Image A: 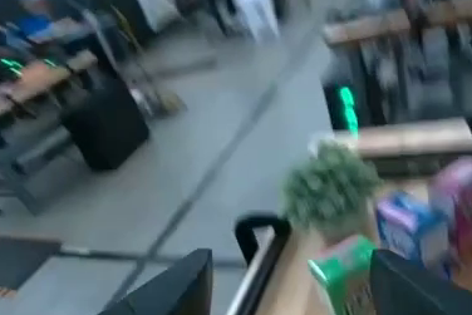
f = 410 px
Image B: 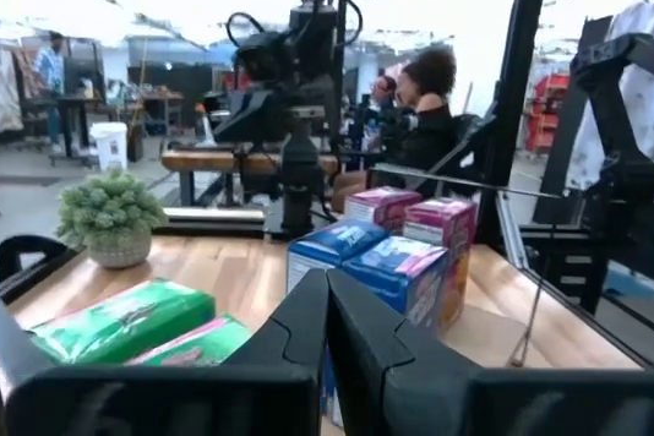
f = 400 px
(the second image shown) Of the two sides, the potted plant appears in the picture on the left.
